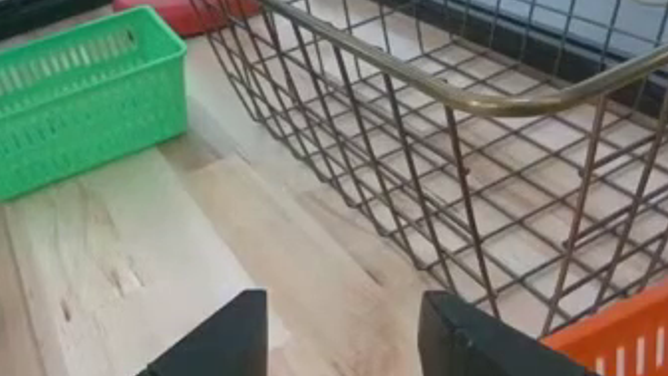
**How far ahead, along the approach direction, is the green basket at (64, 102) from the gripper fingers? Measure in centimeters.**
approx. 27 cm

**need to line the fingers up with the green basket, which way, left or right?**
left

